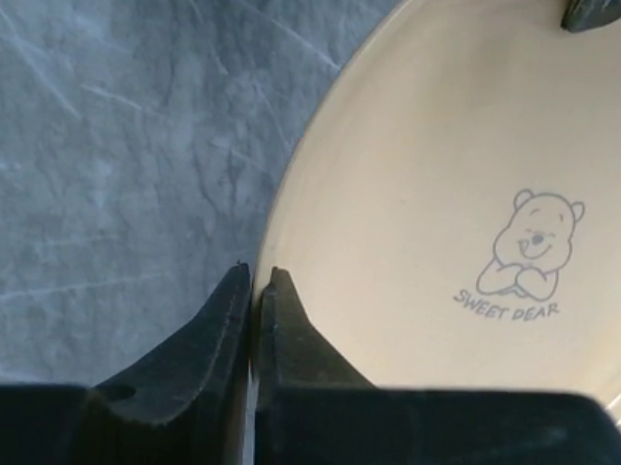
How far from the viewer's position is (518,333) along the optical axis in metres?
0.205

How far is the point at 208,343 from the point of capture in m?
0.094

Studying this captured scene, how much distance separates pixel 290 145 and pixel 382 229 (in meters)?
0.188

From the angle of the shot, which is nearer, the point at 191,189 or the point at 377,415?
the point at 377,415

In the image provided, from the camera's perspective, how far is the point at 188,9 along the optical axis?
0.295 meters

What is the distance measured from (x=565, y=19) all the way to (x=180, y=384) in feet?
0.459

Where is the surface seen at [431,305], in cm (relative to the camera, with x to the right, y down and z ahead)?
(3.6, 2.2, 18.5)

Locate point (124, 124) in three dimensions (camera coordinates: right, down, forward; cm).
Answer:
(-9.1, -5.3, 28.6)

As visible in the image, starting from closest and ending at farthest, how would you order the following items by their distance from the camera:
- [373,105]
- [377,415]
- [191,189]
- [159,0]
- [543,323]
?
[377,415]
[373,105]
[543,323]
[159,0]
[191,189]

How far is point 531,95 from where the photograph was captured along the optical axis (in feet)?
0.556

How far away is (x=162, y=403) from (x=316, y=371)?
0.076ft

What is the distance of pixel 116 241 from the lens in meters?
0.295

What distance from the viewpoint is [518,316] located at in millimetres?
202

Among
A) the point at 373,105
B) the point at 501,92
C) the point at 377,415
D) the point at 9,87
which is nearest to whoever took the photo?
the point at 377,415

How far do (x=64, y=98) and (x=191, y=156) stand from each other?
69 millimetres

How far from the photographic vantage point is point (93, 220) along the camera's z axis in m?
0.286

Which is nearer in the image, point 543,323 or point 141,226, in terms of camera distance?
point 543,323

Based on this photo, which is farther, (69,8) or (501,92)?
(69,8)

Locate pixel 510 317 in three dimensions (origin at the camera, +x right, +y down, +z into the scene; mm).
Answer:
(65, 28, 202)

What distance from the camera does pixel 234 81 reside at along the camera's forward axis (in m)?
0.316

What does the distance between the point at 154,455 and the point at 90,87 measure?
0.852 feet

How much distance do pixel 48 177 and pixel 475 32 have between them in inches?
8.06

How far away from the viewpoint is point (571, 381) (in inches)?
8.67
